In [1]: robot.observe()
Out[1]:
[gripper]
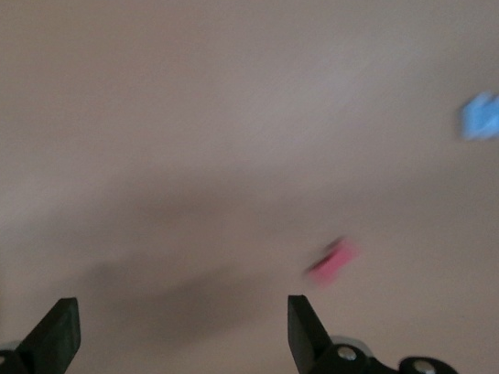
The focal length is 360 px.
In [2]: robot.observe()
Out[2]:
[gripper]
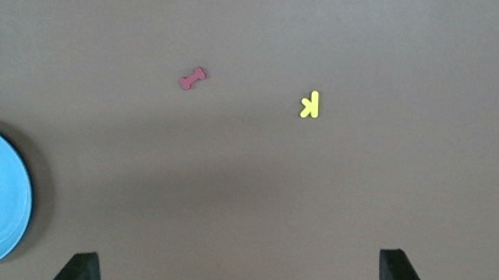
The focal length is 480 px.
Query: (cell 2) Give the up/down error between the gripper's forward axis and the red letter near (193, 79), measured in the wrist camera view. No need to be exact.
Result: up by 18 mm
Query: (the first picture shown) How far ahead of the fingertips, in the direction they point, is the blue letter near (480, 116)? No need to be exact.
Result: 84 mm
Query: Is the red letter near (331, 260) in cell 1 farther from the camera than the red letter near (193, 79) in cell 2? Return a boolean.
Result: false
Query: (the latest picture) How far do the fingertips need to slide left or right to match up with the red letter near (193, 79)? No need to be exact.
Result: left by 84 mm
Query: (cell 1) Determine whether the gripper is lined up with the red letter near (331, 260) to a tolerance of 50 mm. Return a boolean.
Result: false
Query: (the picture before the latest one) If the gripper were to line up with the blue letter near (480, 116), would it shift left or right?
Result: right
